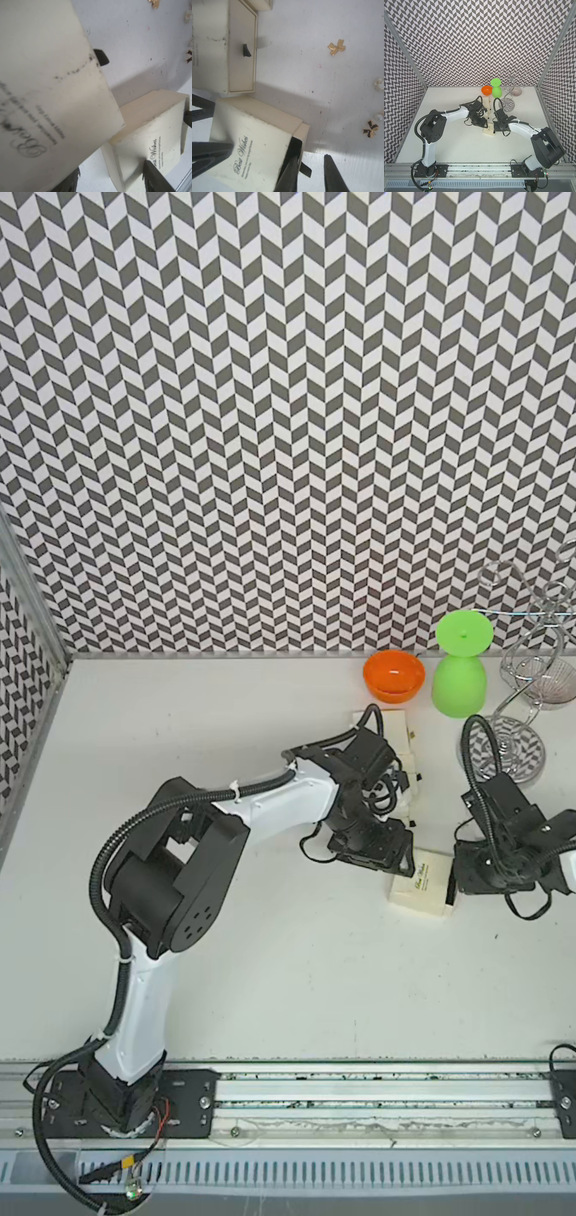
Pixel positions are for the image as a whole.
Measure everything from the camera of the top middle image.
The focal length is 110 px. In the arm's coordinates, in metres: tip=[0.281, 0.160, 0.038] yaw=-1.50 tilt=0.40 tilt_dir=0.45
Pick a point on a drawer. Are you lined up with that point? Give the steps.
Drawer: pixel (305, 129)
Spot straight below the gripper: (309, 144)
Gap right in the picture ≈ -0.003 m
Gap up in the picture ≈ 0.021 m
Picture right, in the arm's axes = (cos(yaw), sin(yaw)) = (cos(-1.50), sin(-1.50)) = (0.071, -0.997)
Picture up, in the arm's axes = (-sin(yaw), cos(yaw)) = (0.997, 0.071)
Move = gap right * picture right + gap up * picture up = -0.003 * (0.071, -0.997) + 0.021 * (0.997, 0.071) = (0.021, 0.004) m
Target = tip + move = (0.281, 0.160) + (0.021, 0.004) = (0.302, 0.164) m
Distance to move = sqrt(0.021^2 + 0.004^2) = 0.021 m
Lined up (within 0.02 m)? 0.021 >= 0.02, so no
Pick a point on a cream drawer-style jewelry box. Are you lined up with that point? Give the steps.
Cream drawer-style jewelry box: pixel (251, 141)
Spot straight below the gripper: (309, 144)
Gap right in the picture ≈ -0.047 m
Gap up in the picture ≈ 0.016 m
Picture right, in the arm's axes = (cos(yaw), sin(yaw)) = (cos(-1.50), sin(-1.50)) = (0.071, -0.997)
Picture up, in the arm's axes = (-sin(yaw), cos(yaw)) = (0.997, 0.071)
Move = gap right * picture right + gap up * picture up = -0.047 * (0.071, -0.997) + 0.016 * (0.997, 0.071) = (0.013, 0.048) m
Target = tip + move = (0.281, 0.160) + (0.013, 0.048) = (0.294, 0.208) m
Distance to move = sqrt(0.013^2 + 0.048^2) = 0.050 m
Lined up (within 0.02 m)? 0.050 >= 0.02, so no
